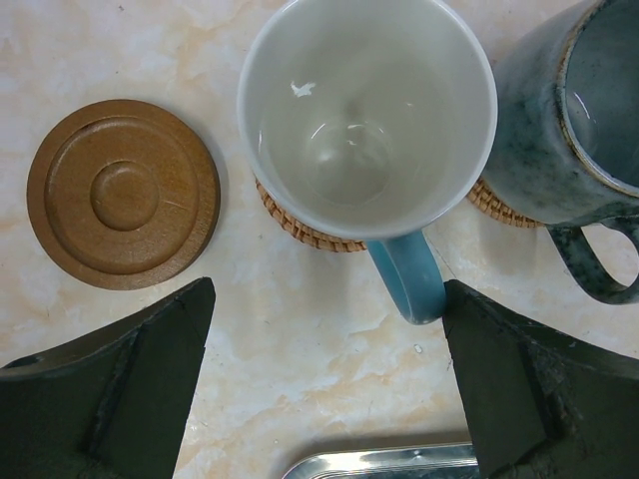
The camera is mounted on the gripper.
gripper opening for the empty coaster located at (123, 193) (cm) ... 11
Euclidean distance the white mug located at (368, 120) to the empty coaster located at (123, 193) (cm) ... 15
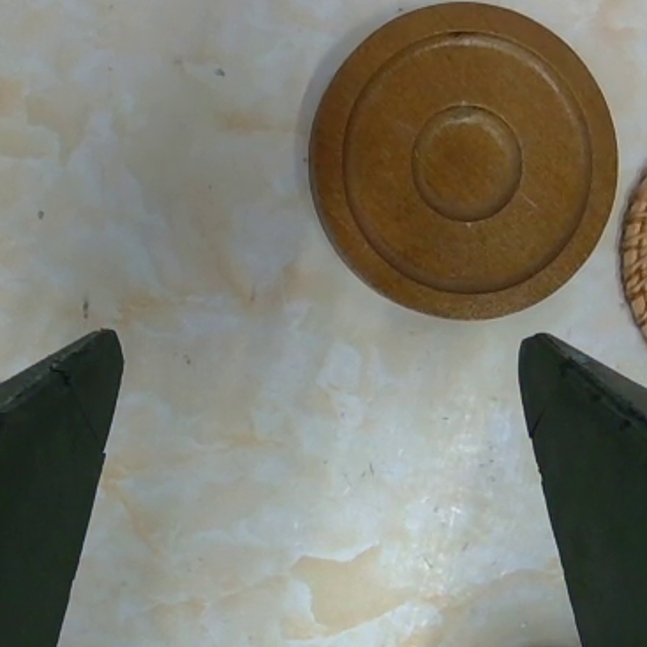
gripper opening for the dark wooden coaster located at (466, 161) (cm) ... 11
